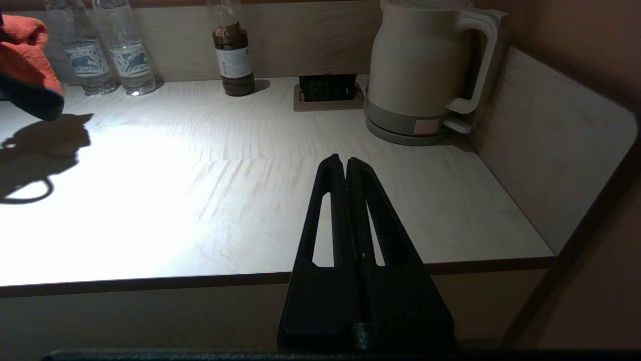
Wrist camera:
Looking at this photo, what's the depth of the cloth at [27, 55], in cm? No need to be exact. 44 centimetres.
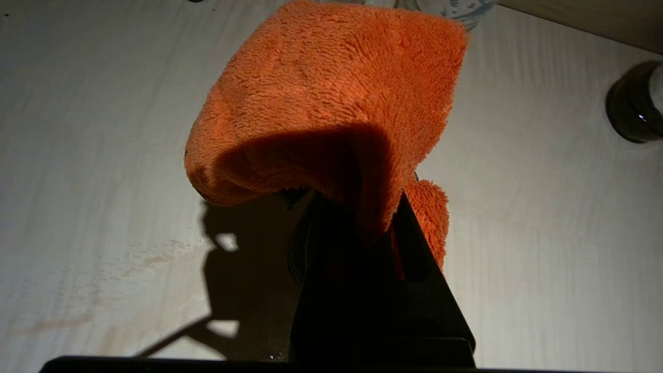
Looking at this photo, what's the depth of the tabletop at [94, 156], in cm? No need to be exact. 24 centimetres.
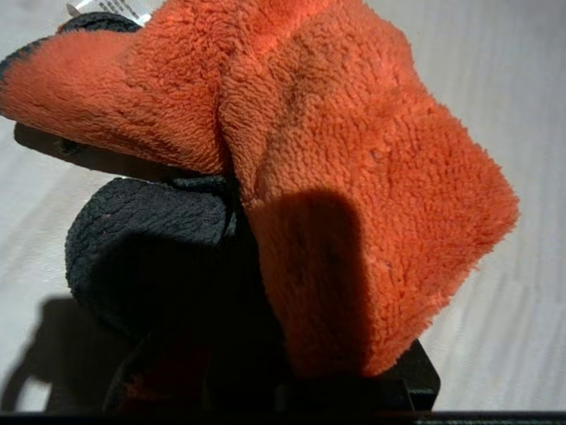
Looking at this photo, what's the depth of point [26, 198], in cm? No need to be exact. 12 centimetres.
